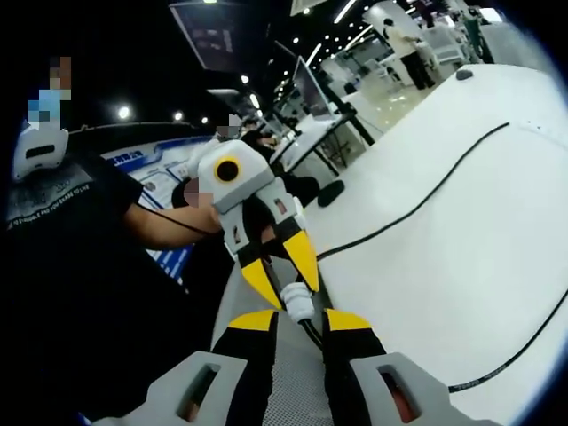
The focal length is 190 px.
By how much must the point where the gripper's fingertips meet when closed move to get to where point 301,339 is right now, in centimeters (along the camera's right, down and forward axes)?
(1.0, 12.7, 12.9)

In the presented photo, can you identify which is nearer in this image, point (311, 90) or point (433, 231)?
point (433, 231)

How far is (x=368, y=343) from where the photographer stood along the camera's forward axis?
6.5 cm

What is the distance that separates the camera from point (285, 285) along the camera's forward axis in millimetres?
342

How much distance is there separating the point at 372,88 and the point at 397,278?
5232mm

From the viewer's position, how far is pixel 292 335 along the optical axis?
259 mm

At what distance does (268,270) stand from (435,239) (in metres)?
0.250

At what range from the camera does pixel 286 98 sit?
14.680 ft

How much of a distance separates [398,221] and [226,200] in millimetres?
290

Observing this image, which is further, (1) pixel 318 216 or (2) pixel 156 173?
(2) pixel 156 173

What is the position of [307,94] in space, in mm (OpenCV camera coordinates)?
(60, -505, 632)

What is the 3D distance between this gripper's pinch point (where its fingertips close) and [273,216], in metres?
0.089

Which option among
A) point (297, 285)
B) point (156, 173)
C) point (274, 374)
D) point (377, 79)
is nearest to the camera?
point (297, 285)

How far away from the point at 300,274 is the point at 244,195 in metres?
0.109

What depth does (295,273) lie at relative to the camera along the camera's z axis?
37.6cm

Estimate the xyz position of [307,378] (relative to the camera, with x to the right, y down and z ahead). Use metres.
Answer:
(0.022, 0.229, 0.200)

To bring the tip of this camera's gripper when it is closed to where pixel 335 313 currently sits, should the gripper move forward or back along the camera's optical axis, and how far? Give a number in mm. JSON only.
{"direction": "back", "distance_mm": 27}

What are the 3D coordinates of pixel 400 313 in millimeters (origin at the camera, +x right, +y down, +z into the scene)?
(146, 126, 200)

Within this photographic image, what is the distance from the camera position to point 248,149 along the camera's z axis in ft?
0.579

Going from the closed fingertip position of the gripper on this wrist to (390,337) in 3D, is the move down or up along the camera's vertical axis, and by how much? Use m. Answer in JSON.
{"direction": "down", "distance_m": 0.093}

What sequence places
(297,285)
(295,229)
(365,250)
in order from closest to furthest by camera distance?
(297,285), (295,229), (365,250)

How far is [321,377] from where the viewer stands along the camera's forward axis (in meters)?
0.202

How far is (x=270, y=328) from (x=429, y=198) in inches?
13.45

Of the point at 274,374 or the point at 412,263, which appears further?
the point at 412,263

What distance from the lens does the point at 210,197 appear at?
187 mm

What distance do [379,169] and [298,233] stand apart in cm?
40.9

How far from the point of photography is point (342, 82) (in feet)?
13.305
